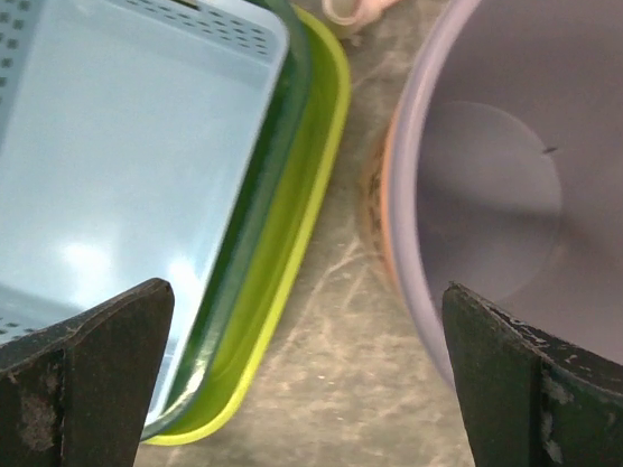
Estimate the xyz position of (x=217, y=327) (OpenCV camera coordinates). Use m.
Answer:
(-0.068, 0.069, 0.357)

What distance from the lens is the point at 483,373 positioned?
10.9cm

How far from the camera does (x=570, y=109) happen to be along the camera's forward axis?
377 mm

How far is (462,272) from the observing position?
457 mm

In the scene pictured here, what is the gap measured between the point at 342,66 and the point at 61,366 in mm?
322

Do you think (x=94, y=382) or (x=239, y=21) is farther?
(x=239, y=21)

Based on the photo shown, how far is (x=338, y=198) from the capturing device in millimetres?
449

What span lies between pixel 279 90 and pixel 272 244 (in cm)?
14.5

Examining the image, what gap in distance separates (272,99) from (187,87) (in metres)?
0.087

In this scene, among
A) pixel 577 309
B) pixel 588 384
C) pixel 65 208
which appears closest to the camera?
pixel 588 384

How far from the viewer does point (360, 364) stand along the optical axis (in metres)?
0.456

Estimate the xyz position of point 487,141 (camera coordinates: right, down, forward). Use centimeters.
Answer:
(16.8, -8.7, 45.3)

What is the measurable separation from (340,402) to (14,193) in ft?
1.104

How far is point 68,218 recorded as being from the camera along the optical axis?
40.2cm

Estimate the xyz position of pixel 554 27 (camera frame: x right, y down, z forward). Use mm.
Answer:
(145, -123, 282)

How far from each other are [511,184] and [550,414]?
0.417 meters

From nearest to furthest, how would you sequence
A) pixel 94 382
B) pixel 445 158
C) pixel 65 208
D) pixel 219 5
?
pixel 94 382
pixel 219 5
pixel 65 208
pixel 445 158

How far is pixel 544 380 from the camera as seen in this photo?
7.9 cm

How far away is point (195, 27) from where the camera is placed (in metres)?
0.364

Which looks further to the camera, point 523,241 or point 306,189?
point 523,241

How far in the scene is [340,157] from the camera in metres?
0.447

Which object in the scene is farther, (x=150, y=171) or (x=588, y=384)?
(x=150, y=171)

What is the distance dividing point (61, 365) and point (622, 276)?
1.247ft
